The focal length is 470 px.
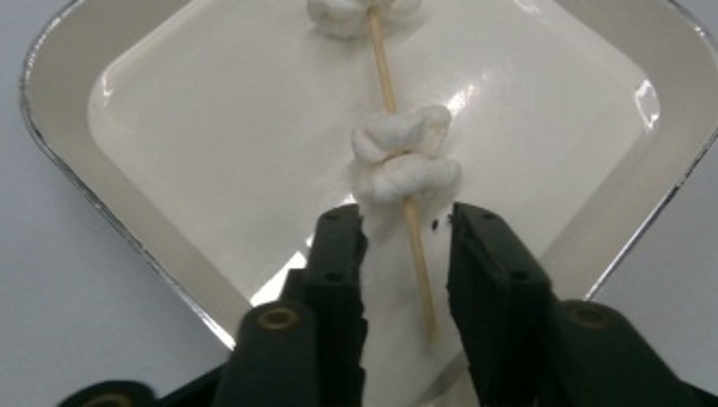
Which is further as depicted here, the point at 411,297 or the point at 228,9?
the point at 228,9

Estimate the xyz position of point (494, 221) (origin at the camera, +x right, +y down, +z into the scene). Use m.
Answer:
(0.025, 0.004, 0.089)

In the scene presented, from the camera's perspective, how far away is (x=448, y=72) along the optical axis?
0.145 m

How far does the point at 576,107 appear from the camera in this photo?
14.3cm

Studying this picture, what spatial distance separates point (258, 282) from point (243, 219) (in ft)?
0.059

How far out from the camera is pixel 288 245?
0.127 metres

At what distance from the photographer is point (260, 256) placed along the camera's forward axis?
0.413ft

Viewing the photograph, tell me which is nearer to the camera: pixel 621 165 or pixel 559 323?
pixel 559 323

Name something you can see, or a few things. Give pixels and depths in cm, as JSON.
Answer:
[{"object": "wooden skewer", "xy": [390, 87], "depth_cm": 13.8}, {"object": "shallow white tray", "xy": [70, 120], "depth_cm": 12.9}]

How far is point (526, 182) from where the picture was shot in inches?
5.32

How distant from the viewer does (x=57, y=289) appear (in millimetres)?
123

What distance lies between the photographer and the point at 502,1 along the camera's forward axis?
154mm

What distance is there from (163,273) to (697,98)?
0.496 ft

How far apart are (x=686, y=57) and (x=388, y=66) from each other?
0.087m

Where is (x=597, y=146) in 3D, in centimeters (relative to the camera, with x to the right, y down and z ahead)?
(7.1, -1.7, 14.0)

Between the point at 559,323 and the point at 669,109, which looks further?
the point at 669,109

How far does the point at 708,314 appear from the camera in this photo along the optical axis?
12.7 cm

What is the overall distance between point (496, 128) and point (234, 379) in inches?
4.31
